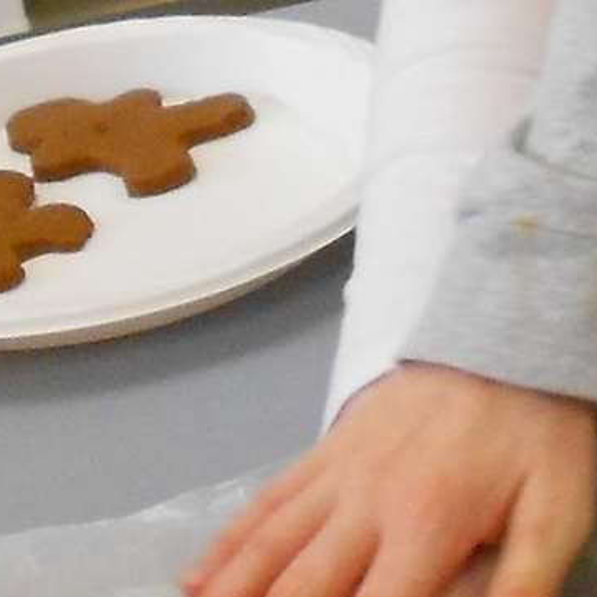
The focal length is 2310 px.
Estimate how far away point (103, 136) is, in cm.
86.7
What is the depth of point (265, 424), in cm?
74.4
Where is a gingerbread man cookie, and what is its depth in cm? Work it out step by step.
Position in the image: (124, 138)
Edge pixels: (12, 144), (250, 121)
Size in pixels = √((250 − 12)² + (144 − 121)²) = 239 px
Real size ≈ 9.0 cm
Distance = focal length × real size / size in pixels = 2310 × 9.0 / 239 = 87.0 cm
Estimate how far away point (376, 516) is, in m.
0.613
